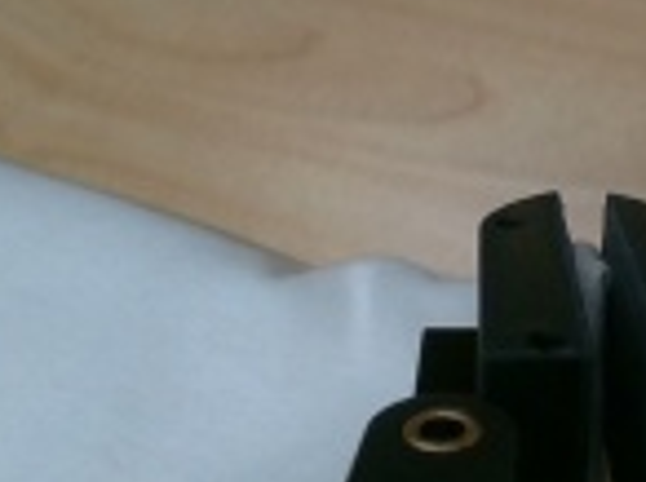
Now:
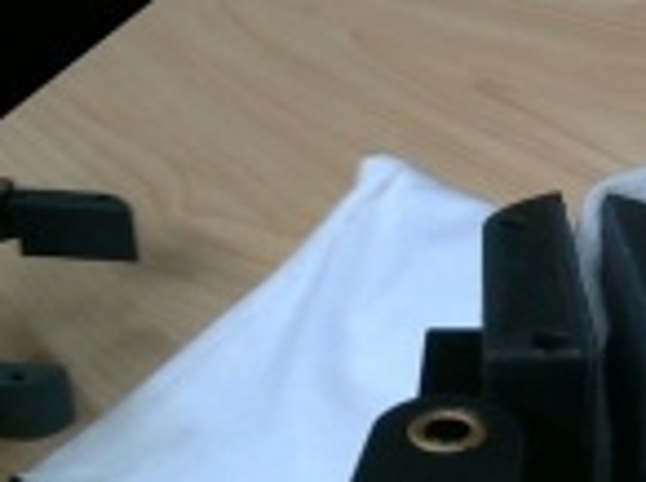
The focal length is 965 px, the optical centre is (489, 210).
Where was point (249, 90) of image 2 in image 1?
out of view
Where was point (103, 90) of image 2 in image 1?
out of view
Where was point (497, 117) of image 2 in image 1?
out of view
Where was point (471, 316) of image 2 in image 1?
out of view
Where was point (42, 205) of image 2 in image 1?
out of view
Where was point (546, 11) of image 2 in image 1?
out of view
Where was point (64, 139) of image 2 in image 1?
out of view
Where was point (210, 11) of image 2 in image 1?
out of view
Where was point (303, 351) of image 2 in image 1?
out of view
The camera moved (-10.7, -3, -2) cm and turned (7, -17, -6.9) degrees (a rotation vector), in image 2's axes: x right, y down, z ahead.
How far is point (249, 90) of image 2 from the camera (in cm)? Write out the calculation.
Same point in image 1: out of view, so can't triangulate
Estimated depth ≈ 43.4 cm
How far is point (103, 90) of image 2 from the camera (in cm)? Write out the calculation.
Same point in image 1: out of view, so can't triangulate
Estimated depth ≈ 49.0 cm
